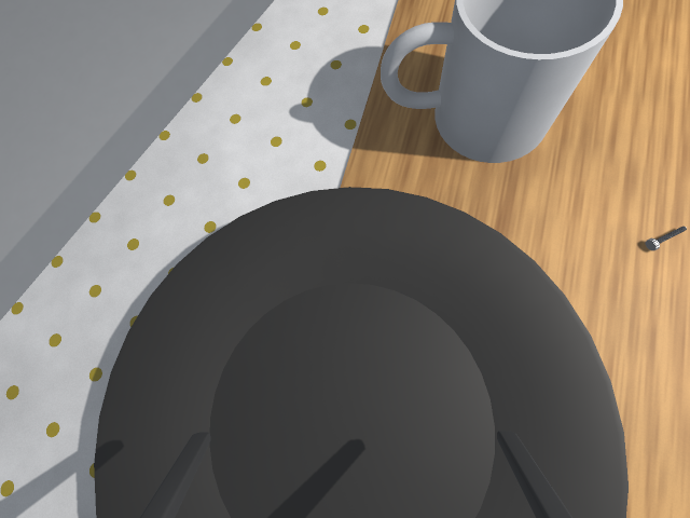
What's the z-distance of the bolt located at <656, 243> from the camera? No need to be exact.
23 cm
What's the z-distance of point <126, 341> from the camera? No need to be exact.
23 cm
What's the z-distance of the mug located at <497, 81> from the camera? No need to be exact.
20 cm
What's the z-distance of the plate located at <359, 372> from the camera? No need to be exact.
23 cm
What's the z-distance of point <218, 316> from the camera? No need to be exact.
24 cm
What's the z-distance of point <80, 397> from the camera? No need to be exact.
24 cm
